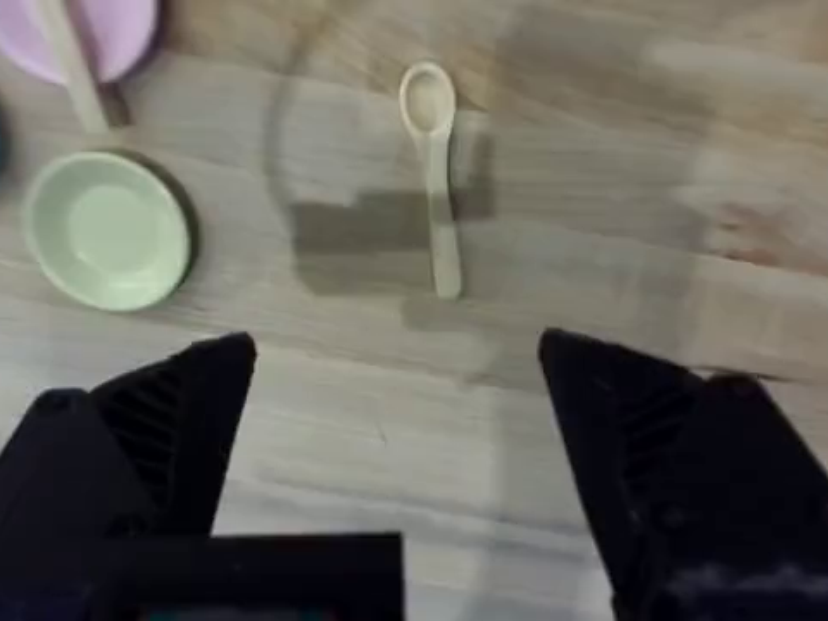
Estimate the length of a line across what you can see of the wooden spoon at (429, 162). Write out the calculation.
Real size ≈ 10.8 cm
Opposite edges: (426, 61), (434, 291)
Apparent size = sqrt((434 - 426)^2 + (291 - 61)^2) = 230 px
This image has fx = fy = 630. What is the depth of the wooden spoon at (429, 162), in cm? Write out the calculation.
Distance from the camera = focal length * real size / apparent size = 630 * 10.8 / 230 = 29.6 cm
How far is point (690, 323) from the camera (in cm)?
31.6
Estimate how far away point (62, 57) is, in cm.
27.2
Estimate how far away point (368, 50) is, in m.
0.28
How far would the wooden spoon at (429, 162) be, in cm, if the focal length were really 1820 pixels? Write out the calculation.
Distance from the camera = focal length * real size / apparent size = 1820 * 10.8 / 230 = 85.5 cm
